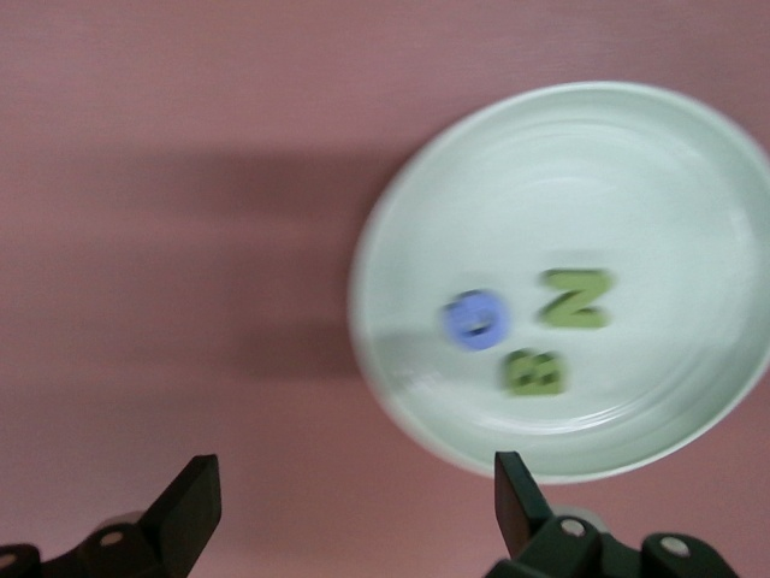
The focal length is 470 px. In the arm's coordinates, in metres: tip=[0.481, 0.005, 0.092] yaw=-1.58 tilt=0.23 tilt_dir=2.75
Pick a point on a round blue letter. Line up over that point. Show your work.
Round blue letter: pixel (477, 320)
Where the gripper would land: (376, 363)
Gap right in the picture: about 0.050 m
Gap up in the picture: about 0.017 m
Picture right, in the arm's axes = (cos(yaw), sin(yaw)) = (cos(-1.58), sin(-1.58)) = (-0.009, -1.000)
Picture up, in the arm's axes = (-sin(yaw), cos(yaw)) = (1.000, -0.009)
Move = gap right * picture right + gap up * picture up = 0.050 * (-0.009, -1.000) + 0.017 * (1.000, -0.009) = (0.017, -0.050) m
Target = tip + move = (0.481, 0.005) + (0.017, -0.050) = (0.498, -0.045) m
Distance to move = sqrt(0.017^2 + (-0.050)^2) = 0.053 m
Lined up before the move (within 0.02 m)? 0.053 >= 0.02, so no
